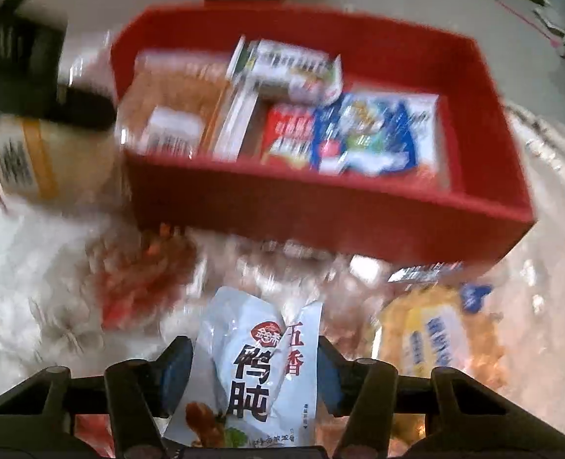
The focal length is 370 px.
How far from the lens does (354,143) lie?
223mm

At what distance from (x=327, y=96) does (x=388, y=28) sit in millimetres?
86

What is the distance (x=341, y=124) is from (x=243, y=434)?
19.4cm

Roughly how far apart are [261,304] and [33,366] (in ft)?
0.53

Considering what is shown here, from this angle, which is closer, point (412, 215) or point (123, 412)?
point (123, 412)

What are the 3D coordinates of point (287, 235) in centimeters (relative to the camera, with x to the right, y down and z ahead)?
(0.3, 0.4, 21.0)

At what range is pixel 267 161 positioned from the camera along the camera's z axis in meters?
0.23

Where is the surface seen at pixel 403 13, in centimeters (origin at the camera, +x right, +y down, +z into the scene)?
(37.6, -66.0, 93.2)

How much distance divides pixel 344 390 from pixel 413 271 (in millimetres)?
126

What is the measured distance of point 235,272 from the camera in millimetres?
212

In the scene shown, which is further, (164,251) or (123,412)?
(164,251)

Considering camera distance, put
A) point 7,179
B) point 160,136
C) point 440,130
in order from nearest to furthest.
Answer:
1. point 7,179
2. point 160,136
3. point 440,130

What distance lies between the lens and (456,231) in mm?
170

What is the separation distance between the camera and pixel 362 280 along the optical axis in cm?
20.8

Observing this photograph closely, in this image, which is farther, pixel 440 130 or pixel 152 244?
pixel 440 130

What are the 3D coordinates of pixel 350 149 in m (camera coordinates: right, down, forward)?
(0.042, -0.050, 0.222)

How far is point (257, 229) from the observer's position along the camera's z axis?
208 mm

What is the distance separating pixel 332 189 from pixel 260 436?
0.355 feet

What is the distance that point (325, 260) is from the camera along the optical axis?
0.705 feet

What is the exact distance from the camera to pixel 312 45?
284 millimetres

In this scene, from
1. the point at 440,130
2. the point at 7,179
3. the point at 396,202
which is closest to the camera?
the point at 7,179

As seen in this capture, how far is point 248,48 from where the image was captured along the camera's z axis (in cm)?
26.7

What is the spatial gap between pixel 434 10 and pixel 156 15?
106.2 centimetres
